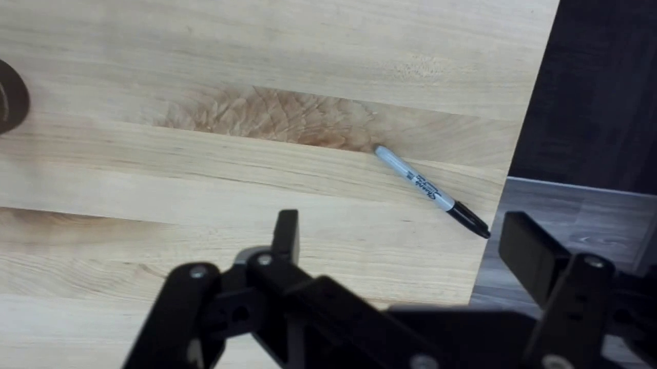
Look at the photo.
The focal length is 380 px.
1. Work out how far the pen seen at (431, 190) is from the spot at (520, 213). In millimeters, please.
175 millimetres
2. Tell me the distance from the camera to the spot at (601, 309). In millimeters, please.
87 millimetres
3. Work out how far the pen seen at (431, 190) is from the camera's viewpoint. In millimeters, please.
323 millimetres
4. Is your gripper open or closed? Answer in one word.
Open
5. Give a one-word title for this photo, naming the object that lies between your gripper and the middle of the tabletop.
Marker
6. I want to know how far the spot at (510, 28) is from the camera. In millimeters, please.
298 millimetres
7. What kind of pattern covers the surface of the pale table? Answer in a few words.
Natural wood grain
